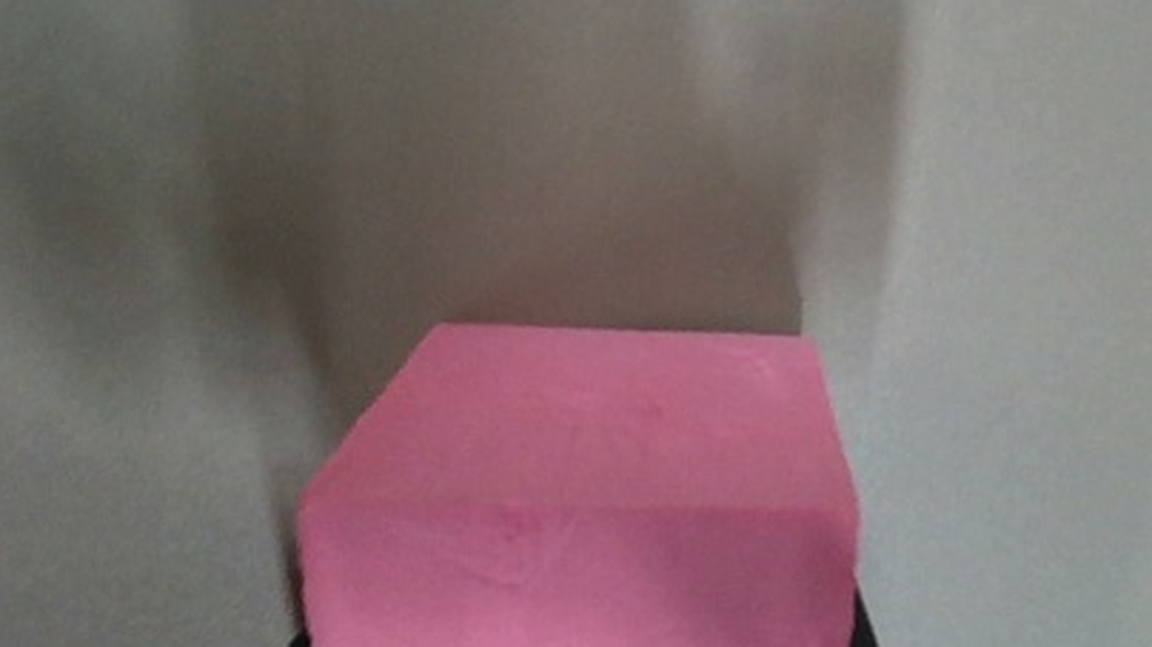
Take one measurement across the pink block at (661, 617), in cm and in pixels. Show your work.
True size: about 5.9 cm
Edges: (309, 617), (851, 617)
Size in the image = 851 - 309 = 542 px
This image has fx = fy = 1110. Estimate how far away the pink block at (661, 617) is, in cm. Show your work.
Distance from the camera = focal length * true size / size in the image = 1110 * 5.9 / 542 = 12.1 cm
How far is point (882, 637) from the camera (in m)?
0.20
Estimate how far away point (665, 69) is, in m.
0.16
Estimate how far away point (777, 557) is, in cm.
11.9
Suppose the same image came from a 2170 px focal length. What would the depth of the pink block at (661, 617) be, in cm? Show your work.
Distance from the camera = focal length * true size / size in the image = 2170 * 5.9 / 542 = 23.6 cm
